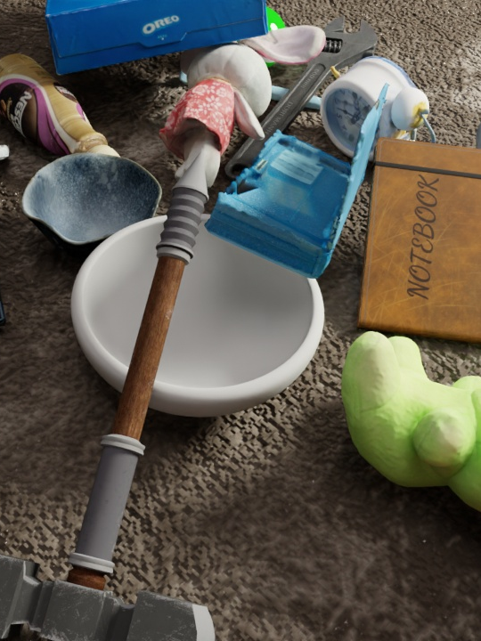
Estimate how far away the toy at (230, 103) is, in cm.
75.4
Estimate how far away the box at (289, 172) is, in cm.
63.2
